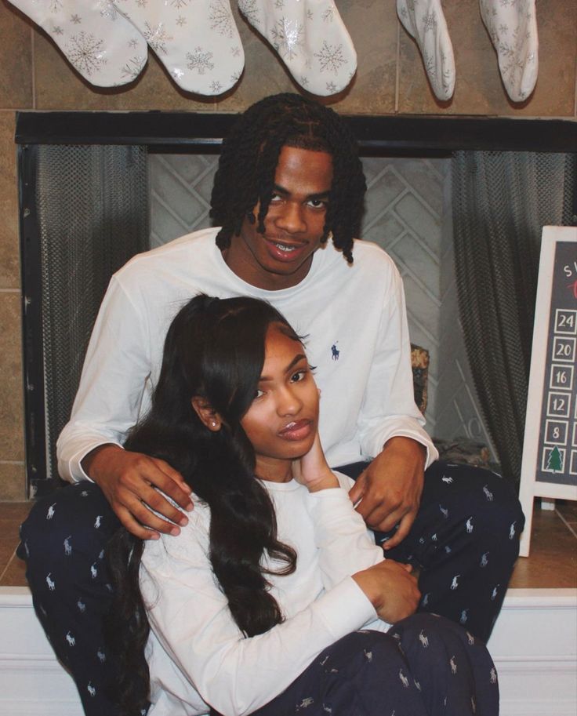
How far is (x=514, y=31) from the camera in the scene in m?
1.83

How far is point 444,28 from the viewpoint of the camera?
1770mm

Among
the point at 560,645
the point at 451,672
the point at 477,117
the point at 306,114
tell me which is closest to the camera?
the point at 451,672

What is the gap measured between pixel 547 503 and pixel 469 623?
0.84m

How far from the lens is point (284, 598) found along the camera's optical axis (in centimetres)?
126

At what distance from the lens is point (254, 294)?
4.89 ft

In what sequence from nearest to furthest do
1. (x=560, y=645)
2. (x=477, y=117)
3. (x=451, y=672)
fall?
1. (x=451, y=672)
2. (x=560, y=645)
3. (x=477, y=117)

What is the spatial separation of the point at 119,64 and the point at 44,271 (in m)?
0.47

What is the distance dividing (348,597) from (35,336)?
115 centimetres

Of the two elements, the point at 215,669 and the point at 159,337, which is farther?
the point at 159,337

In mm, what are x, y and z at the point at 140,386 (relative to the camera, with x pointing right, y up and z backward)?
(-228, -44, -1465)

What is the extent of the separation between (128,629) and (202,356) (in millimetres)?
385

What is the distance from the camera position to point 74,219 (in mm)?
2004

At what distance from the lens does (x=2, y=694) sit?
162 centimetres

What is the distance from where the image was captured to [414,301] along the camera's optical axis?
7.75 feet

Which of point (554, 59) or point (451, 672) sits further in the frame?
point (554, 59)

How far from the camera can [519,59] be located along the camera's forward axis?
183cm

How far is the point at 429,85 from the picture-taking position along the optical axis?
77.3 inches

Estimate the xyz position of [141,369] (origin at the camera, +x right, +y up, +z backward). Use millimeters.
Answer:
(-225, -18, -1453)

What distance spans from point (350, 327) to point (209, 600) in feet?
1.79

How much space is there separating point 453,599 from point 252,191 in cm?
67

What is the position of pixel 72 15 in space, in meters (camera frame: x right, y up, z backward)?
(-0.41, 0.64, -1.79)
